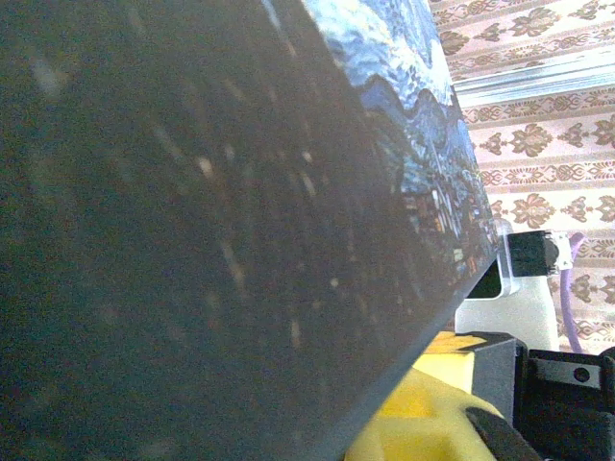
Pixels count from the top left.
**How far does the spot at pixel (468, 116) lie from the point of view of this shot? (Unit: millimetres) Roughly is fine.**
Approximately 789 millimetres.

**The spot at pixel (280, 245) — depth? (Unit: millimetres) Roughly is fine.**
The spot at pixel (280, 245) sits about 50 millimetres away.

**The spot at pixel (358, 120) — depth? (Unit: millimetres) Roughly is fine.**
71 millimetres from the camera.

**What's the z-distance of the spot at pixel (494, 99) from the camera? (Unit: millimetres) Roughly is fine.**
About 760 millimetres.

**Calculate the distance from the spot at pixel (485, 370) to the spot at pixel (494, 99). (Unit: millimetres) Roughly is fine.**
Somewhere around 767 millimetres.

